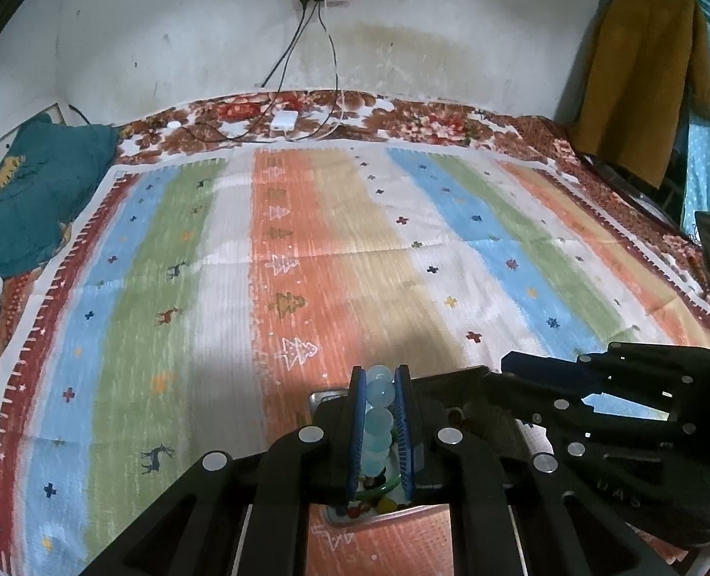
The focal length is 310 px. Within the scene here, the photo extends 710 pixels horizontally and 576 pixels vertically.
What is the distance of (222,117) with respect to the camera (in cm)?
78.9

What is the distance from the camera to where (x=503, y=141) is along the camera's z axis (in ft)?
2.99

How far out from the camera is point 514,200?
0.61m

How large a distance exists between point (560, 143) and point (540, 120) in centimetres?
13.6

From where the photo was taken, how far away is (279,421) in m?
0.24

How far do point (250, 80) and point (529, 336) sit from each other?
1.05 metres

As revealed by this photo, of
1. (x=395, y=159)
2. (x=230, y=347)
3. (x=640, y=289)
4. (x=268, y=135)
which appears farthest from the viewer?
(x=268, y=135)

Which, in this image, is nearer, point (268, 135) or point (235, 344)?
point (235, 344)

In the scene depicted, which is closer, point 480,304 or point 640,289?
point 480,304

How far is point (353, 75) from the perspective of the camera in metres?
0.89

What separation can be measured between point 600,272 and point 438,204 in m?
0.35

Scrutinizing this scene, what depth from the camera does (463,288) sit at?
0.38 metres

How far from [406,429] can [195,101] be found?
113.3 centimetres

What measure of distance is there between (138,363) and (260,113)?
0.84 m

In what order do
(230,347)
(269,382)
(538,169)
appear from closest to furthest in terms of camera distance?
(269,382), (230,347), (538,169)

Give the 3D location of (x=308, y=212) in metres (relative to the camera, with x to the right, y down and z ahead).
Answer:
(-0.075, -0.121, 0.487)

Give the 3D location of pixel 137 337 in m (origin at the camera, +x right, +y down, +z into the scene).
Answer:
(-0.244, 0.051, 0.281)

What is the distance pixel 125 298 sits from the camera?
1.045 ft

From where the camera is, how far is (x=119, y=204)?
18.95 inches

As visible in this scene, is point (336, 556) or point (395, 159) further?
point (395, 159)

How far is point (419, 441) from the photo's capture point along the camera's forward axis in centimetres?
7.4

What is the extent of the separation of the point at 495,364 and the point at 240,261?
1.086ft

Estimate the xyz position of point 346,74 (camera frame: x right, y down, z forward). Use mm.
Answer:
(-44, -729, 877)
